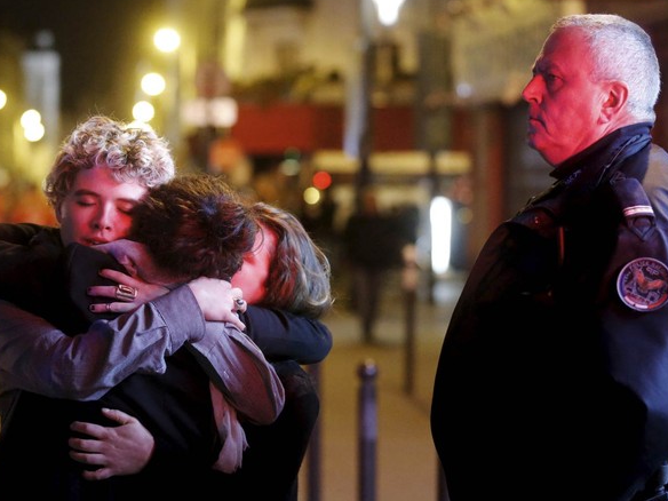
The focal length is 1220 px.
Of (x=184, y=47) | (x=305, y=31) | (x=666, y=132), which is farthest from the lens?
(x=184, y=47)

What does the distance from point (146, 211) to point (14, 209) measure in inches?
640

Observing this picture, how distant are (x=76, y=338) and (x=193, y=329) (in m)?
0.25

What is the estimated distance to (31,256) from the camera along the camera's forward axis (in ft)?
8.75

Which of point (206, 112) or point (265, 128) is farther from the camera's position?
point (265, 128)

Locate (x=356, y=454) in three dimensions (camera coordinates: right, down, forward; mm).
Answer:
(164, 1504, 8946)

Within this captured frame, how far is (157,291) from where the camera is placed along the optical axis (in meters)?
2.67

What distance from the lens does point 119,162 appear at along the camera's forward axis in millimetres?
2806

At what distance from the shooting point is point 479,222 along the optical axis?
83.0 feet

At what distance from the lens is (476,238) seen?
85.1 feet

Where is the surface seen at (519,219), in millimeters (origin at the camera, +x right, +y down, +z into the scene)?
(409, -69, 2672)

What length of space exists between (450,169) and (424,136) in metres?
13.6

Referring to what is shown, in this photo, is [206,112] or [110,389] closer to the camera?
[110,389]

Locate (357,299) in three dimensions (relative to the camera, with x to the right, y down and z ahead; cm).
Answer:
(33, 69, 1721)

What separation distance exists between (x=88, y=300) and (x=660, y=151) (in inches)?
51.8

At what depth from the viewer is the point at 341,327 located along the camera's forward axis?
18026 millimetres

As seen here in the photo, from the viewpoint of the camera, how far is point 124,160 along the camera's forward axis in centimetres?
281

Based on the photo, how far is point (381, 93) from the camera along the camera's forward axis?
30745 mm

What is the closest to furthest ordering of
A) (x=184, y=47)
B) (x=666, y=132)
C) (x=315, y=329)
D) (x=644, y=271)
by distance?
(x=644, y=271), (x=315, y=329), (x=666, y=132), (x=184, y=47)

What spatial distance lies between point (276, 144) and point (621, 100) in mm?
29188

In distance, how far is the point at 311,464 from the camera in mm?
7265

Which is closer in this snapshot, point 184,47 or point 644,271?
point 644,271

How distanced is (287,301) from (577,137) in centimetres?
83
